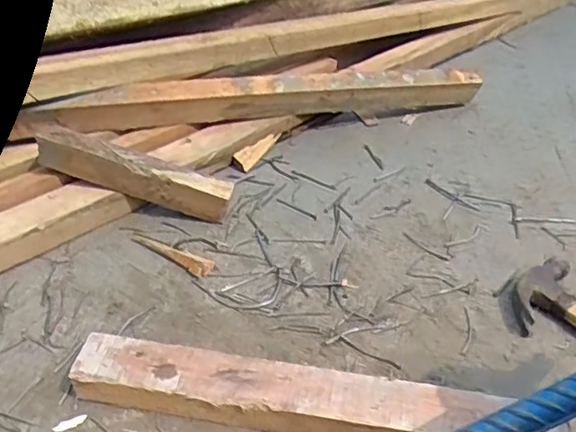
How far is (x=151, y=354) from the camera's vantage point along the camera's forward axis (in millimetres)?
595

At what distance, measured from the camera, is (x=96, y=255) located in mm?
772

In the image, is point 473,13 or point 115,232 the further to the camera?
point 473,13

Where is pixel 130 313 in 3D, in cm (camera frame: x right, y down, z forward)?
(-18.3, 11.4, 69.1)

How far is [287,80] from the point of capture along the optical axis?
3.029 feet

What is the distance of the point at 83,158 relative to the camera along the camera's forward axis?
2.528 ft

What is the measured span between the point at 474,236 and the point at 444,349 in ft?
0.699

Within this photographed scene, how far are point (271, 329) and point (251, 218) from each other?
210 mm

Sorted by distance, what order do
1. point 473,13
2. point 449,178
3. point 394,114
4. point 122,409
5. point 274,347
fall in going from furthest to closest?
point 473,13 → point 394,114 → point 449,178 → point 274,347 → point 122,409

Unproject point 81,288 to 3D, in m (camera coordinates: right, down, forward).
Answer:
(-0.251, 0.089, 0.721)

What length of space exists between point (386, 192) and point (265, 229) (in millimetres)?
196

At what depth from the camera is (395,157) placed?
0.980 m

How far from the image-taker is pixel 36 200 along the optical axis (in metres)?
0.782

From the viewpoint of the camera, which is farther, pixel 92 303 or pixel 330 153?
pixel 330 153

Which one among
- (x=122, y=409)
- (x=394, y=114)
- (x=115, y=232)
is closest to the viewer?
(x=122, y=409)

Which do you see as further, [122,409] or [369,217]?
[369,217]

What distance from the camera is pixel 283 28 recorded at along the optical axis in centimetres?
97.6

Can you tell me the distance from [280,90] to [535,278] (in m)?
0.466

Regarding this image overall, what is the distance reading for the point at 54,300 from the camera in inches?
27.74

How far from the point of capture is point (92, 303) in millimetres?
699

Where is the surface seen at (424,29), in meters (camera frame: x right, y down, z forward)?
(0.252, -0.345, 1.098)

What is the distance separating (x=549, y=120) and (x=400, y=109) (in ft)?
0.832

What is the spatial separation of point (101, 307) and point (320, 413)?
0.299m
